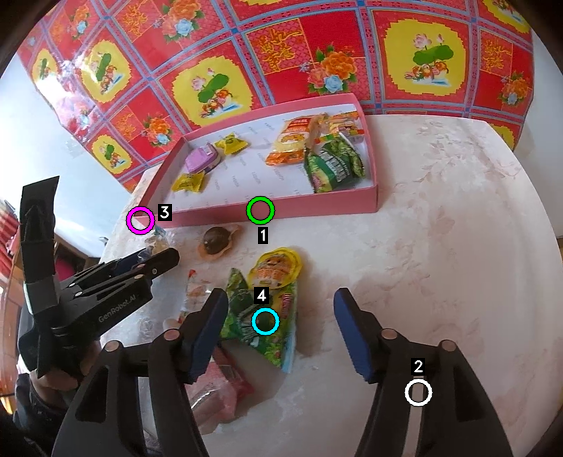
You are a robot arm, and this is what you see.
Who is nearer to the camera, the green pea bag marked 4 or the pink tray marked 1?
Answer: green pea bag
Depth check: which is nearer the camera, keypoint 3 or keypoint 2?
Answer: keypoint 2
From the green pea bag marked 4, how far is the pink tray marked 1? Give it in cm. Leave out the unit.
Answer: 9
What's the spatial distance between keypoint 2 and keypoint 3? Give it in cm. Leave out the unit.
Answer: 33
